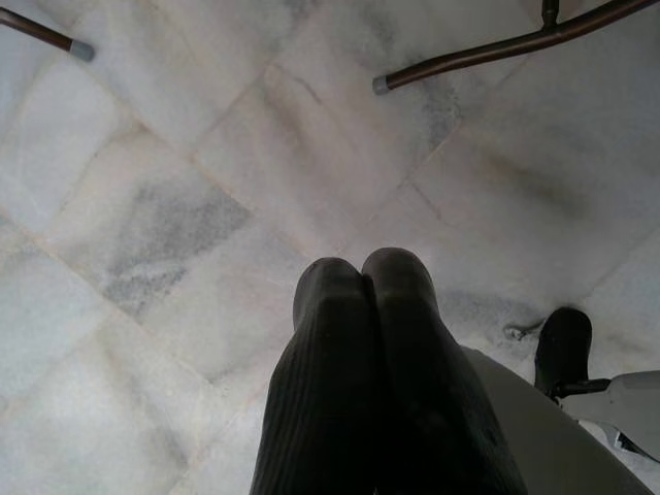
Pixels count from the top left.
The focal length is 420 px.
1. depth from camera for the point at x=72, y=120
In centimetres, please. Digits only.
67
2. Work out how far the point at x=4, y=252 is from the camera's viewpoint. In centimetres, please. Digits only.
68
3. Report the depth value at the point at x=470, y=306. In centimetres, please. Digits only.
64
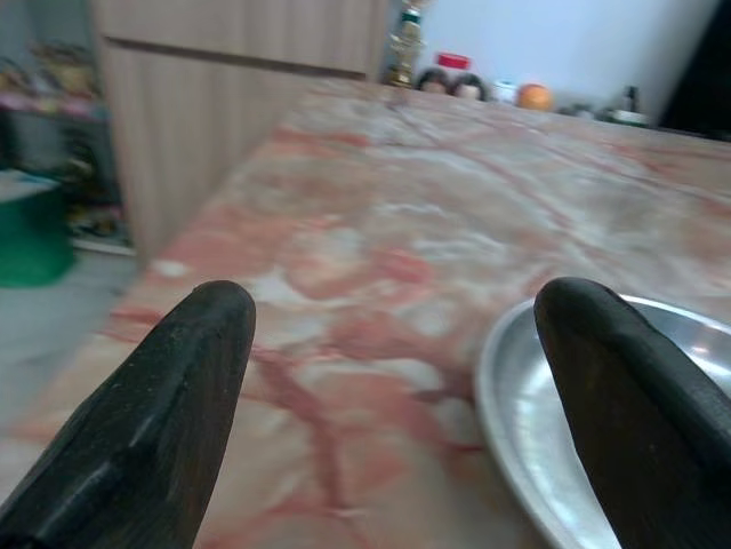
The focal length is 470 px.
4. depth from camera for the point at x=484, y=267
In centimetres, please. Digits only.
35
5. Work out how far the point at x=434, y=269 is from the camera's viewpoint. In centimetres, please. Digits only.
34
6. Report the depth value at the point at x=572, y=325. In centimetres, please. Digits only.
9
